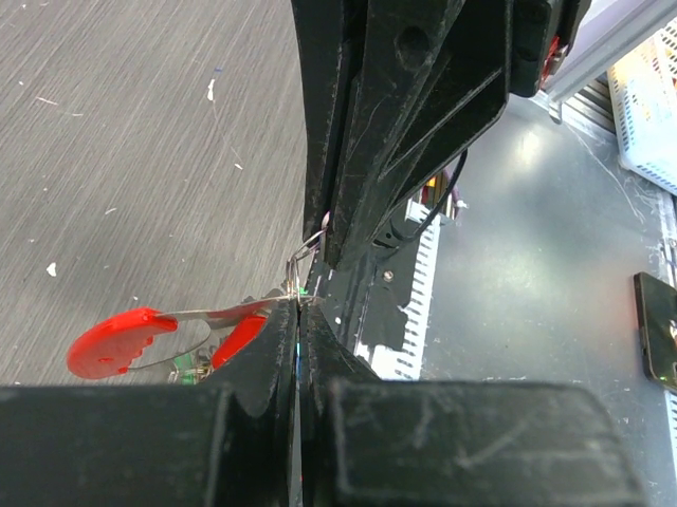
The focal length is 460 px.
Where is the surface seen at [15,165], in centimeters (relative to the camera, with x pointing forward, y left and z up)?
(33.6, 25.2, 6.9)

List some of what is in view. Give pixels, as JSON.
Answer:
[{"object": "keyring", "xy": [307, 249]}]

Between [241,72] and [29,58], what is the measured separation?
19.5cm

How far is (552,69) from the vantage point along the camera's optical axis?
0.143 metres

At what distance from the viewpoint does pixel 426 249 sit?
0.493 metres

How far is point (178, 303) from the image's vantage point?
1.159 ft

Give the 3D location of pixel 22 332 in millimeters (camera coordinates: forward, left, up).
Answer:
(297, 218, -54)

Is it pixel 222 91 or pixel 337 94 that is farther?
pixel 222 91

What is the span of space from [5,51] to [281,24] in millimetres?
288

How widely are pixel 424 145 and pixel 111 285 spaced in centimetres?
27.9

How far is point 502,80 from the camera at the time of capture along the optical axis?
13.9 cm

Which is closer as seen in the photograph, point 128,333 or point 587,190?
point 128,333

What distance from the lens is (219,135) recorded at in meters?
0.432

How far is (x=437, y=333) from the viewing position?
1.497 feet

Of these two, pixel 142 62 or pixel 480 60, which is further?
pixel 142 62

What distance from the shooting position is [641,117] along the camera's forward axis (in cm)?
72.1

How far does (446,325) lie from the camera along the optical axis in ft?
1.523
